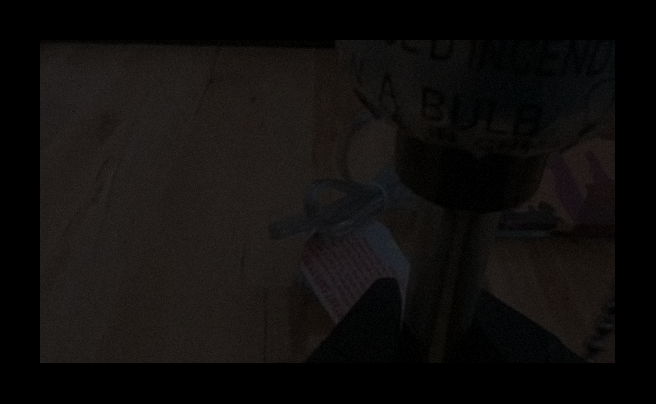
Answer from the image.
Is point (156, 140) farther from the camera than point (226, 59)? No.
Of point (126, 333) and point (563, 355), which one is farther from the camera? point (126, 333)
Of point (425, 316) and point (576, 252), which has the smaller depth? point (425, 316)
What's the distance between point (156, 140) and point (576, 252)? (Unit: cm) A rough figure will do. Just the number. 27
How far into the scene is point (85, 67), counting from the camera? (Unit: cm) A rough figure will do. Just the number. 44
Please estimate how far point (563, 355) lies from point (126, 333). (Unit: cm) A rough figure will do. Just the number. 21
